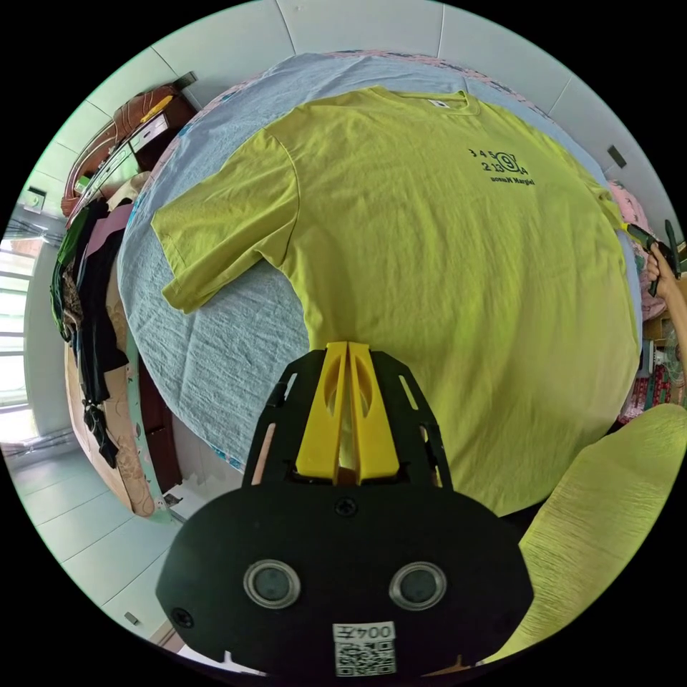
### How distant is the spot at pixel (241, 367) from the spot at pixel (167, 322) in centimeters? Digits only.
14.3

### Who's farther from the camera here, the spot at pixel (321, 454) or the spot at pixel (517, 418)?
spot at pixel (517, 418)

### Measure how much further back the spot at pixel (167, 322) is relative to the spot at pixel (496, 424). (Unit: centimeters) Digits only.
3.9

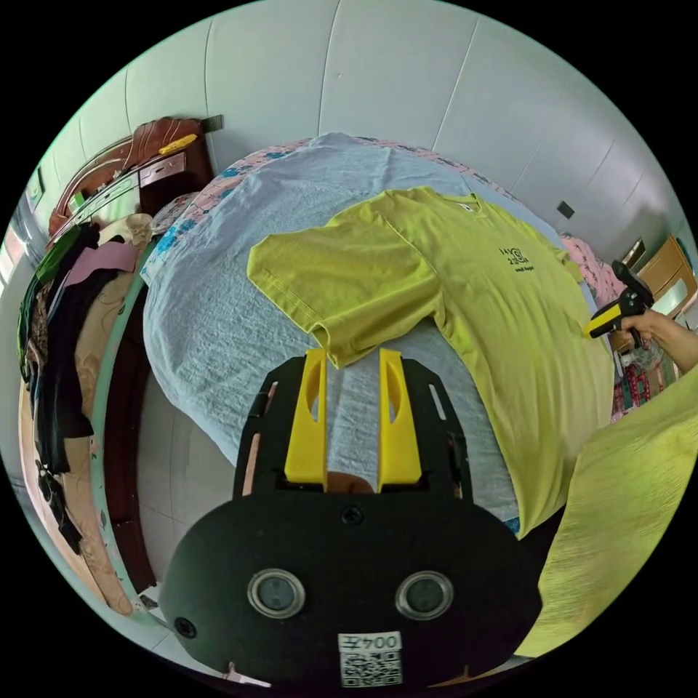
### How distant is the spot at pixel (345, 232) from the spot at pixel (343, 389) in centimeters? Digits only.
22.2

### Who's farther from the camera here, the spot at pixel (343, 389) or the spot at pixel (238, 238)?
spot at pixel (238, 238)

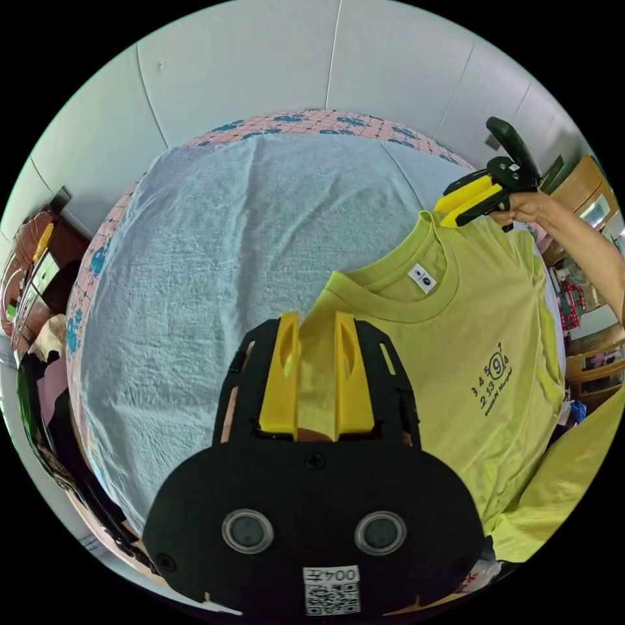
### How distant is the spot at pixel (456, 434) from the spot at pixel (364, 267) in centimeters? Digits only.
24.9

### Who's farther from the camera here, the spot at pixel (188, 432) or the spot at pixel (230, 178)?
spot at pixel (230, 178)

